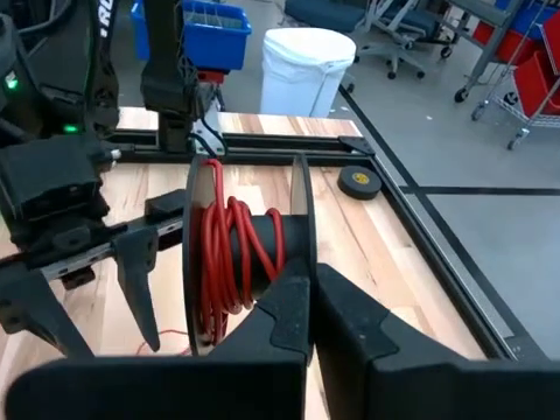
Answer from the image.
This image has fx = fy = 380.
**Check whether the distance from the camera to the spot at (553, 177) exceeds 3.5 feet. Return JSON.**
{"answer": true}

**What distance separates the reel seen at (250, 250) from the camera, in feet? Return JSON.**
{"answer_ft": 0.4}

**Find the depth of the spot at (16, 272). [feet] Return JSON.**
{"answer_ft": 0.7}

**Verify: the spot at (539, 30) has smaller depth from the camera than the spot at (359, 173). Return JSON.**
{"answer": false}

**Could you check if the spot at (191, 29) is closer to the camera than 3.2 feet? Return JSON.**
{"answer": false}

